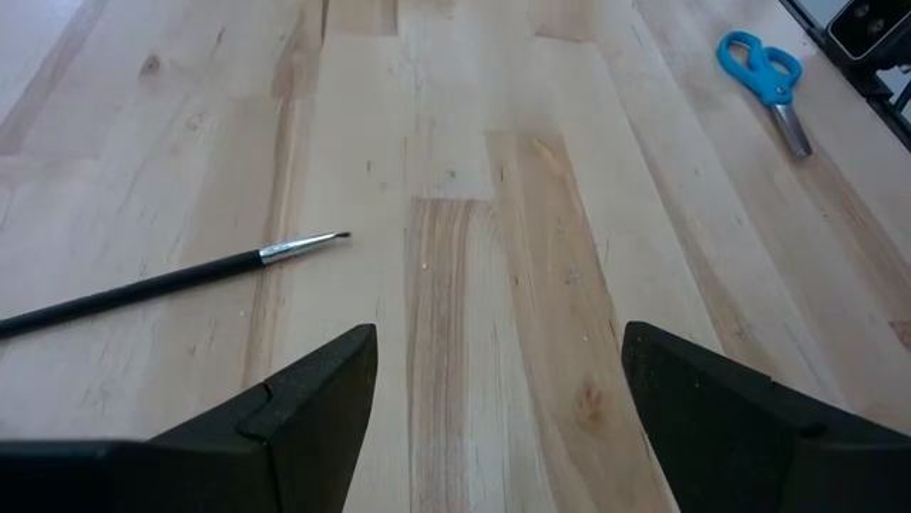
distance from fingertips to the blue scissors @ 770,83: 29 cm
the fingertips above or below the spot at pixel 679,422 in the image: above
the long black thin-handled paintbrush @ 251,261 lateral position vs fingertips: 9 cm left
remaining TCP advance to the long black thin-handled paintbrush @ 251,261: 7 cm
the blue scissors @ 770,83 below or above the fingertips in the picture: above
